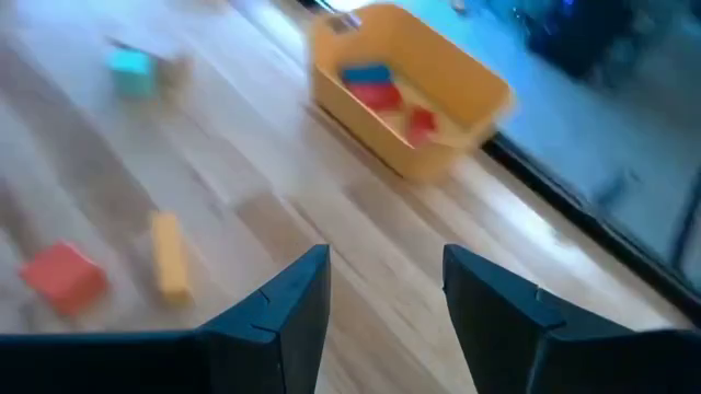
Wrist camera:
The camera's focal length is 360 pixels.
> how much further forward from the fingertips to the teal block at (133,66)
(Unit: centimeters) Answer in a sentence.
Counting only the direction the gripper points, the teal block at (133,66) is ahead of the jaw tips by 25.0 cm.
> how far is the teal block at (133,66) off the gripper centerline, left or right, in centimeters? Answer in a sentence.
The left-right offset of the teal block at (133,66) with respect to the end effector is 21.7 cm to the left.
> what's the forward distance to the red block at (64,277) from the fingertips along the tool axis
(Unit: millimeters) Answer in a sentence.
Counting only the direction the gripper points, the red block at (64,277) is ahead of the jaw tips by 88 mm.
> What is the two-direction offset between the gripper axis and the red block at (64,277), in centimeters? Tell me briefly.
You'd move 18.9 cm to the left and 6.5 cm down.
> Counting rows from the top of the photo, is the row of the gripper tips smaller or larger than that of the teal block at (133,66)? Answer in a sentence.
The row number is larger for the gripper tips.
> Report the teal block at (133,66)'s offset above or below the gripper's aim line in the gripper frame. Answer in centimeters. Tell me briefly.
Shift 5.5 cm up.
